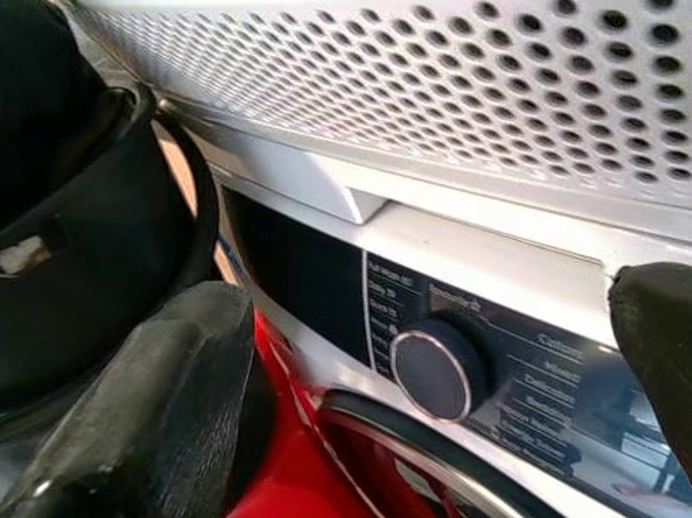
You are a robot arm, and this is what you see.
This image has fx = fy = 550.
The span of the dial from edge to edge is 5 centimeters.
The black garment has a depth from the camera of 24 centimeters.
